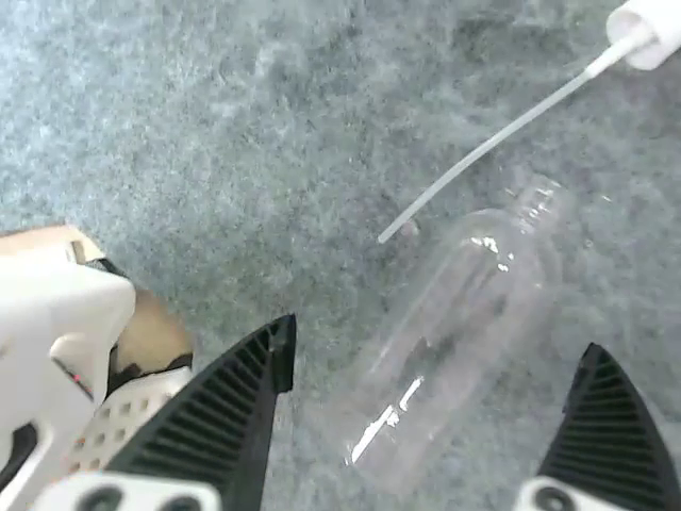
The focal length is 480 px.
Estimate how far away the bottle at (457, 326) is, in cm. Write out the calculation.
Actual size ≈ 13.6 cm
Edge pixels: (350, 464), (564, 190)
Size in the image = √((564 - 350)² + (464 - 190)²) = 348 px
Distance from the camera = focal length · actual size / size in the image = 480 · 13.6 / 348 = 18.8 cm
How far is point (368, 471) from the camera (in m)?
0.20
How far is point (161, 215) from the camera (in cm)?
19.5
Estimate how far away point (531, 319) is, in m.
0.18
